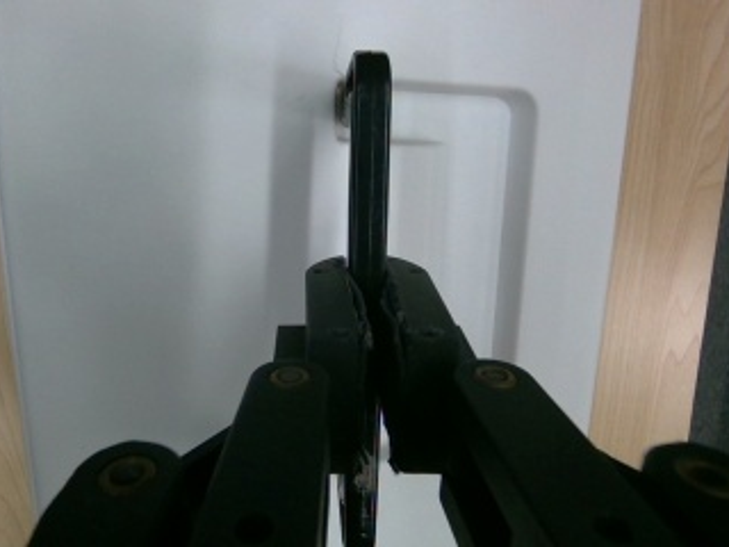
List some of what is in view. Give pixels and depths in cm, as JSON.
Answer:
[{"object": "white lid", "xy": [169, 206], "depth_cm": 26.6}]

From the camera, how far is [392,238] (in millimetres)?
304

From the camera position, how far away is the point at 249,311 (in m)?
0.288

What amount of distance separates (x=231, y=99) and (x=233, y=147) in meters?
0.026

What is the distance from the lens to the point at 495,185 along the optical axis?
1.043 ft

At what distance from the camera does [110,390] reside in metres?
0.272

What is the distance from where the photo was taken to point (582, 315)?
35.0cm

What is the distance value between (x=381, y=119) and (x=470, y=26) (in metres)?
0.244

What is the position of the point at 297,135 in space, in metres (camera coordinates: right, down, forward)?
(-0.039, -0.079, 0.280)

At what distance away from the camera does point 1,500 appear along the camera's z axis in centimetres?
26.4

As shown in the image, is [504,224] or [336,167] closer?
[336,167]

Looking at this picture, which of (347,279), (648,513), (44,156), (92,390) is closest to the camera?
(648,513)

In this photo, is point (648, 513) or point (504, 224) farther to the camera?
point (504, 224)

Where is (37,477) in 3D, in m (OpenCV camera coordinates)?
(-0.188, 0.117, 0.268)

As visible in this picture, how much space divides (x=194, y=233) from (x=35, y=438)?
14.8 cm

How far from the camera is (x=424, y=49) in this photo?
29.3 cm

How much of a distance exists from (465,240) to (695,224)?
0.567 feet

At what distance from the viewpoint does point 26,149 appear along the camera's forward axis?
0.242m
